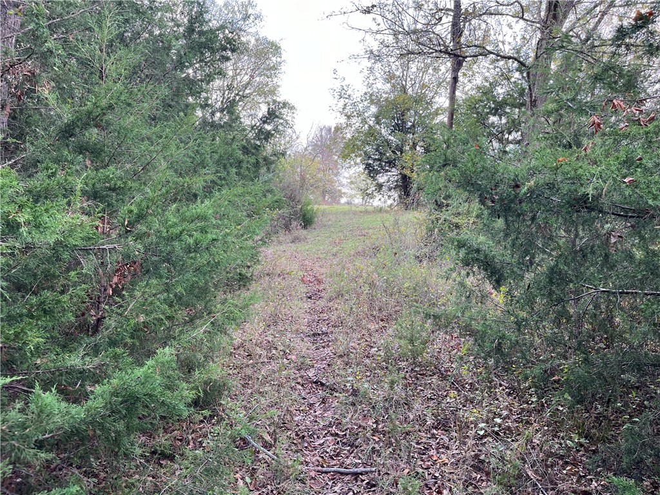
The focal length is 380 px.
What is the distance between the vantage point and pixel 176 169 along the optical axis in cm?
488

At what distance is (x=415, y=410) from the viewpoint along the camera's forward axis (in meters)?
3.84

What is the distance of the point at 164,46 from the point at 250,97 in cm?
822

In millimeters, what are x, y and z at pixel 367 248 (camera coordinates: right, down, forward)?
(1020, 27, 10336)

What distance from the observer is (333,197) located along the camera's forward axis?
29.4 m

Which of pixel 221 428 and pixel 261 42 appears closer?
pixel 221 428

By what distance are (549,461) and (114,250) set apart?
368 cm

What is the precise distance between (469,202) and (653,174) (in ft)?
4.46

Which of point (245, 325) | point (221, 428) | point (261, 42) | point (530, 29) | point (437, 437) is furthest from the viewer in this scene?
point (261, 42)

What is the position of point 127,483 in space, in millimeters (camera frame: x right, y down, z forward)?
(-1472, 1711, 2727)

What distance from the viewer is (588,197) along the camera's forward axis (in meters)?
2.42

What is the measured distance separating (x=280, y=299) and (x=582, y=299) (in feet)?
16.4

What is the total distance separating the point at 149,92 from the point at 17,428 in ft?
15.8

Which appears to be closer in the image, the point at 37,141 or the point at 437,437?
the point at 37,141

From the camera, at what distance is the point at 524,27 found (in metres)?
7.32

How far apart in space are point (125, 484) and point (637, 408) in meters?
4.35

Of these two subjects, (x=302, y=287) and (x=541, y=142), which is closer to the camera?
(x=541, y=142)

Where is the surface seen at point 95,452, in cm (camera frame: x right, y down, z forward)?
(-136, 119, 218)

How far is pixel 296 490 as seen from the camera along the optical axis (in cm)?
301

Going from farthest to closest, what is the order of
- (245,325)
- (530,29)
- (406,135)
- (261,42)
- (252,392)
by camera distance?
(406,135)
(261,42)
(530,29)
(245,325)
(252,392)

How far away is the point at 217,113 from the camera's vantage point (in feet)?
31.7

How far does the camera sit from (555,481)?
9.61 feet

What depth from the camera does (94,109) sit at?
2.86 metres
